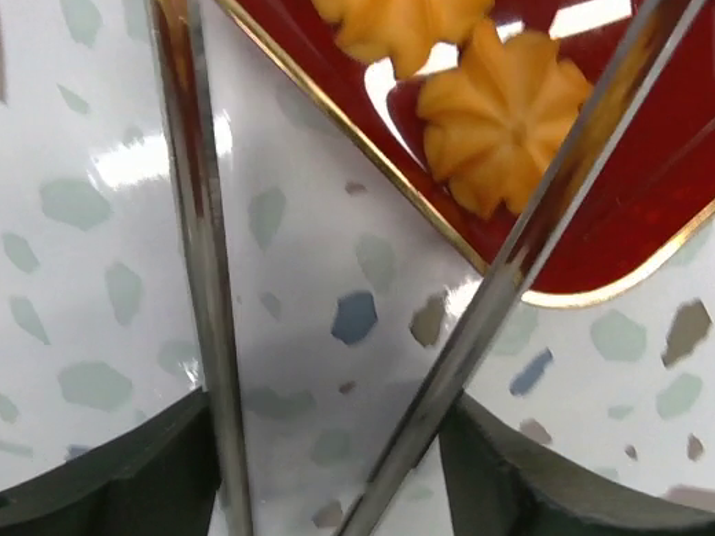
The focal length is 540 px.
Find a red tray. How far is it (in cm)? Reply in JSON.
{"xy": [714, 121], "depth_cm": 13.4}
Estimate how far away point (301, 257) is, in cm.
14.2
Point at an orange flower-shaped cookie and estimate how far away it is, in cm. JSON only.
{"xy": [499, 114], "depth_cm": 12.1}
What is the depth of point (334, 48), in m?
0.125
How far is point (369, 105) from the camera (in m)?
0.129
